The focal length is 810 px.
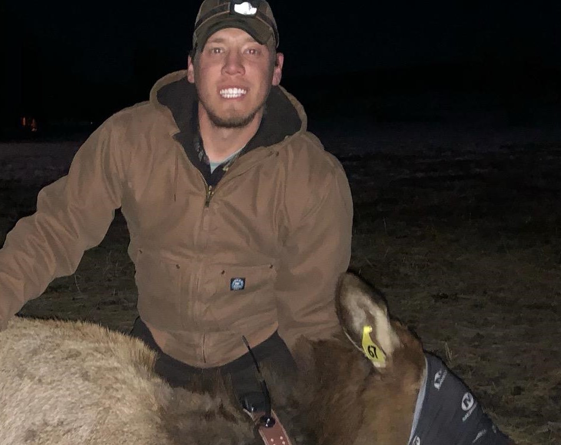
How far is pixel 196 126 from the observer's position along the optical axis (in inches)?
149

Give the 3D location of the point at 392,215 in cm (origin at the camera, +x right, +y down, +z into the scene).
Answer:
(152, -9, 1151)

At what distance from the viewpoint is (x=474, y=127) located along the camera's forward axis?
32.8m

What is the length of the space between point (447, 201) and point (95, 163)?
9651 mm

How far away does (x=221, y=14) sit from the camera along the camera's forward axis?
3.76m

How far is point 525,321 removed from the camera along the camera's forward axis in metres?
6.42

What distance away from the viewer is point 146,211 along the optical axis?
373cm

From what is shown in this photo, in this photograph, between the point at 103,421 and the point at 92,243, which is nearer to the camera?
the point at 103,421

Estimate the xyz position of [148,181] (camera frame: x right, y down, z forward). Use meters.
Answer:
(-0.61, -0.19, 3.70)

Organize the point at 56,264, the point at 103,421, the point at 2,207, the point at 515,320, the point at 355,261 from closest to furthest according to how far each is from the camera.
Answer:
the point at 103,421
the point at 56,264
the point at 515,320
the point at 355,261
the point at 2,207

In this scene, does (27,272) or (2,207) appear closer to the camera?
(27,272)

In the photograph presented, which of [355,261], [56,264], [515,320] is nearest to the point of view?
[56,264]

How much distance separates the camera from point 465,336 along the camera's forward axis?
5997 mm

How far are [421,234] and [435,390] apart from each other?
6785 millimetres

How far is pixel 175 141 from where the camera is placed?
3.70 meters

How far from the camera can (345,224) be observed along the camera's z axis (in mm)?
3768

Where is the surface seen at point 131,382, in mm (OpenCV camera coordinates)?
(-601, 647, 3217)

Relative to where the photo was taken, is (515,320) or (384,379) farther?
(515,320)

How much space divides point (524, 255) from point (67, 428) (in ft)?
22.0

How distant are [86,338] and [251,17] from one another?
5.32 feet

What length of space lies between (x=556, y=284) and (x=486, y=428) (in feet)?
14.8

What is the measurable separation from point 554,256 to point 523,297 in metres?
1.84

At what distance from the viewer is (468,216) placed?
1137 centimetres
